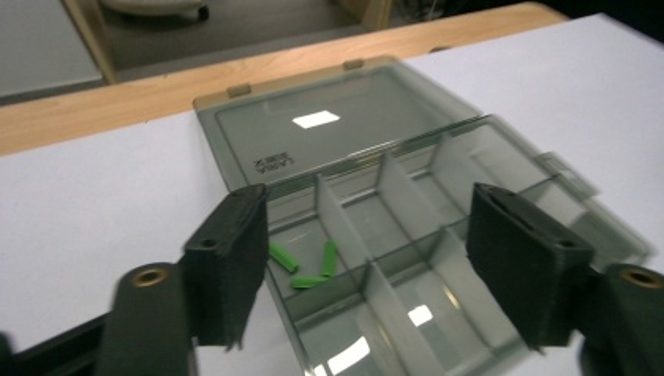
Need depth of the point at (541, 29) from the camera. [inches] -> Close to 17.4 in.
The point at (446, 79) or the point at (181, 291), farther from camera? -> That's the point at (446, 79).
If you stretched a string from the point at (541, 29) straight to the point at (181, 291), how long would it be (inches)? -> About 21.0 in.
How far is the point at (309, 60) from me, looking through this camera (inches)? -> Maybe 15.6 in.
